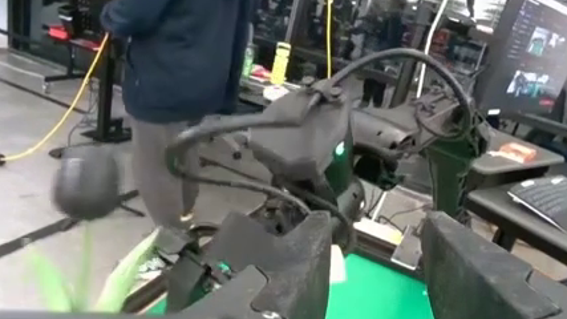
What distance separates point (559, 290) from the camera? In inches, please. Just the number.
2.5
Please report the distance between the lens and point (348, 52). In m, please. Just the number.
3.607
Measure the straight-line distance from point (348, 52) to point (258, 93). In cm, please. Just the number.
160.7
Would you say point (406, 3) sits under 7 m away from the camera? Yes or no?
Yes
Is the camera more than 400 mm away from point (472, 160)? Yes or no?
Yes
